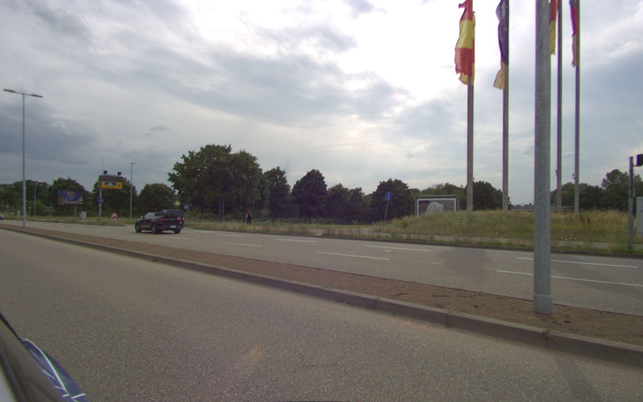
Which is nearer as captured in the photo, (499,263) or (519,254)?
(499,263)

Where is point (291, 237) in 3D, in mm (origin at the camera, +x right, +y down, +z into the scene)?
(-1734, 2507, 22955)

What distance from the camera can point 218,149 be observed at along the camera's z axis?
54.2 meters

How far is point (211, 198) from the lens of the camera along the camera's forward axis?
48735 millimetres

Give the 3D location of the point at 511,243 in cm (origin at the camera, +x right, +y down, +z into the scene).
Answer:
(850, 186, 1456)

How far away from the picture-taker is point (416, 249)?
49.2 feet

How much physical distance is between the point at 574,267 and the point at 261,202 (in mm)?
55867

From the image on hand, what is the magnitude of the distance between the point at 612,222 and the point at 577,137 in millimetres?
11240

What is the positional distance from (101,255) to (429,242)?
14115mm

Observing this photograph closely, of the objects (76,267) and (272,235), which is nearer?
(76,267)

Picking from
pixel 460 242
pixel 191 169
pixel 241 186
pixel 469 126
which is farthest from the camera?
pixel 241 186

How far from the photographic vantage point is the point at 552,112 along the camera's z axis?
4016 millimetres

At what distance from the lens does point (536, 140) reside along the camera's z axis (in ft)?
13.3

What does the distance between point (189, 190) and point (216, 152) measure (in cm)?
742

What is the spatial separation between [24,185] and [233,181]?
3252 cm

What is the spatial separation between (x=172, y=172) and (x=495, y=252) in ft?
167

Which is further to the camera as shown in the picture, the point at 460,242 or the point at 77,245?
the point at 460,242

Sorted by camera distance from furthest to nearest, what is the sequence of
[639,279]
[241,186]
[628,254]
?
[241,186]
[628,254]
[639,279]

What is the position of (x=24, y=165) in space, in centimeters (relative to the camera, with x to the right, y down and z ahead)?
(-2255, -256, 2578)

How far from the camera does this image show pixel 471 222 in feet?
80.2

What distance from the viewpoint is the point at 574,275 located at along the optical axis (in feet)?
25.3

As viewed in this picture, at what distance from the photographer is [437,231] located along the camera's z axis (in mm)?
21343

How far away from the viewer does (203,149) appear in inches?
2140
